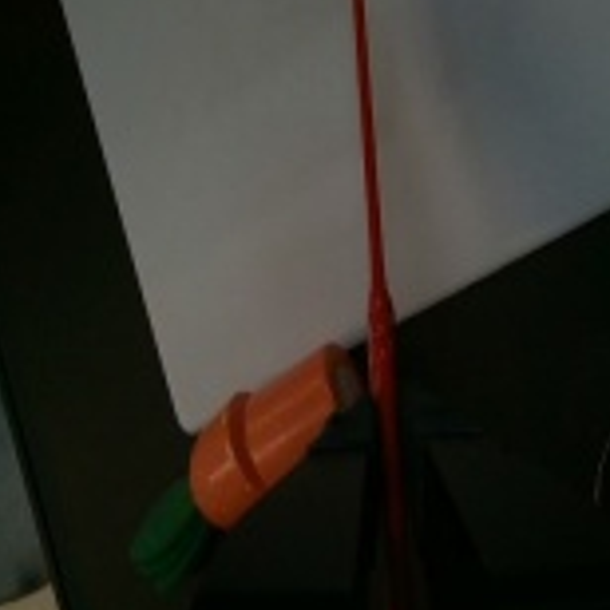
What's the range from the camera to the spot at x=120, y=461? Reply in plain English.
It's roughly 30.3 centimeters from the lens.
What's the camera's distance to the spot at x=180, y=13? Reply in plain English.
About 27.5 centimeters from the camera.
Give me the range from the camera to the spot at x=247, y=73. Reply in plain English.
Approximately 26.1 centimeters.
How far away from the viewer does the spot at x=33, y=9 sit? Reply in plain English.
Around 31.4 centimeters.
